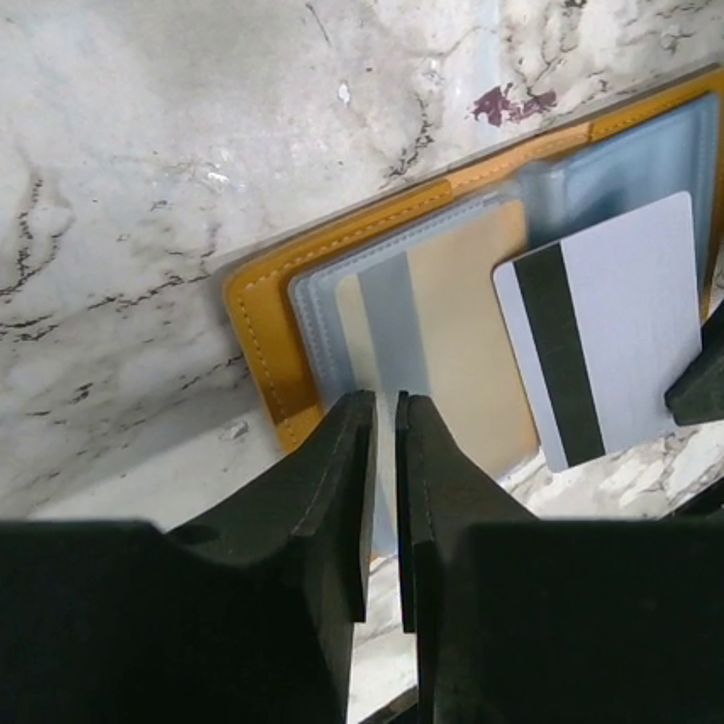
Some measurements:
<question>my fingertips and the pale grey credit card at [616, 317], less than 0.031 m apart?
a: Yes
b: No</question>
<answer>b</answer>
